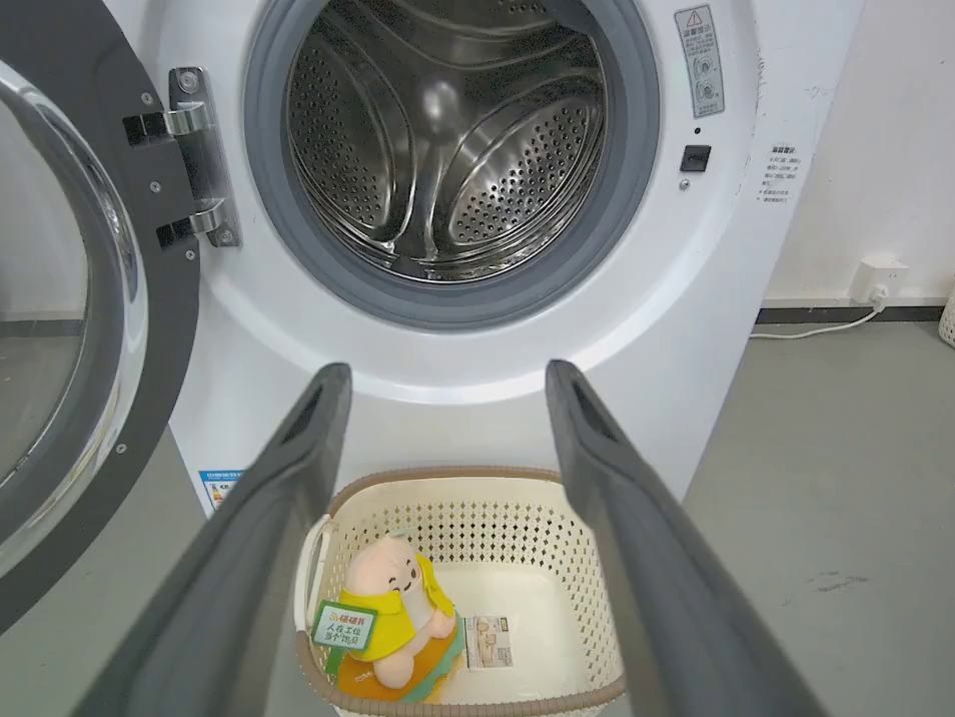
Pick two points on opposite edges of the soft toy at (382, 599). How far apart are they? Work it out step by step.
Physical span ≈ 10.4 cm
Endpoints: (349, 566), (427, 644)
Span in pixels = √((427 - 349)² + (644 - 566)²) = 110 px
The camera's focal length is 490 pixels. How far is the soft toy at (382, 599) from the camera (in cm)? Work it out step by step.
Depth = focal length × physical span / span in pixels = 490 × 10.4 / 110 = 46.3 cm
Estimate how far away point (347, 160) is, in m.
0.749
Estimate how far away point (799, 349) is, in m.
1.032
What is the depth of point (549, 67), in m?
0.680
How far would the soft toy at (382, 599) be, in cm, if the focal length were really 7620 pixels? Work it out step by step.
Depth = focal length × physical span / span in pixels = 7620 × 10.4 / 110 = 720.4 cm
